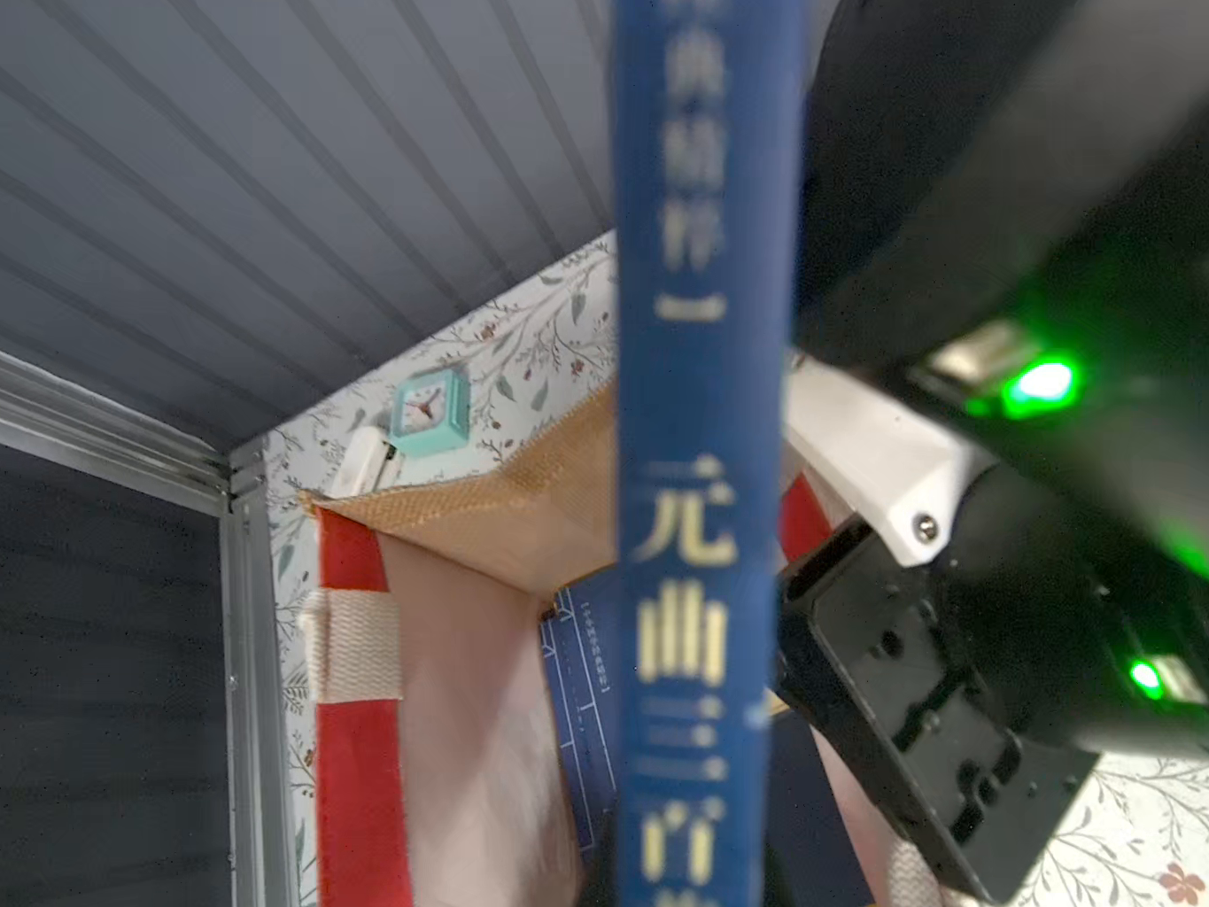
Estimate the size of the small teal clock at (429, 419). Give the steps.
Physical size: about 7.0 cm
Edges: (429, 373), (429, 454)
Apparent size = 454 - 373 = 81 px
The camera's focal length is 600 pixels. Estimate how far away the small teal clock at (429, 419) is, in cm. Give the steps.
Depth = focal length * physical size / apparent size = 600 * 7.0 / 81 = 51.9 cm
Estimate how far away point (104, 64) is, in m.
0.363
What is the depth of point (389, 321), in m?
0.583
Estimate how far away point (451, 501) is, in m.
0.244
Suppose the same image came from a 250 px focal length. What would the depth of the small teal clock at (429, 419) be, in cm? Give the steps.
Depth = focal length * physical size / apparent size = 250 * 7.0 / 81 = 21.6 cm
